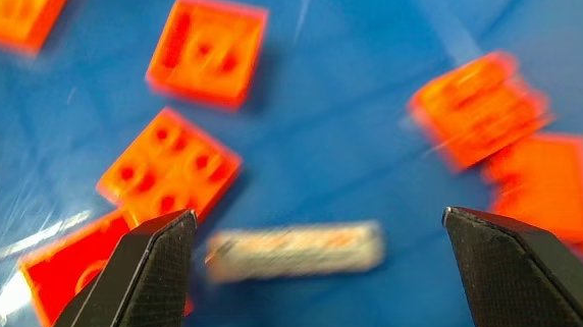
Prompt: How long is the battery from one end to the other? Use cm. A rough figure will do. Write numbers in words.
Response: six centimetres

